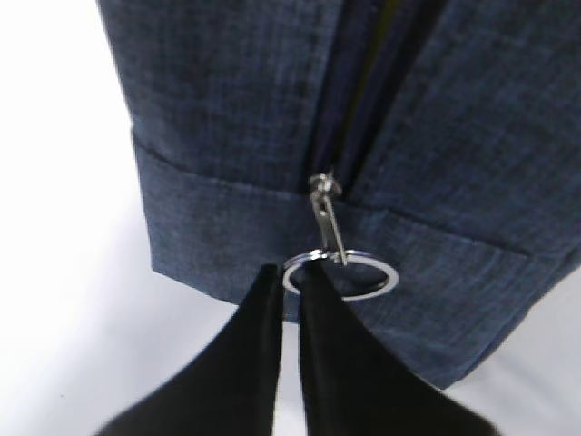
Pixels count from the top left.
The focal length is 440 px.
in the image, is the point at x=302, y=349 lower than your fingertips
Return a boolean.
true
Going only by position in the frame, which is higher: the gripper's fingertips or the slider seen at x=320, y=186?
the slider seen at x=320, y=186
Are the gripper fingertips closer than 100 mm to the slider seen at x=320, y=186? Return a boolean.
true
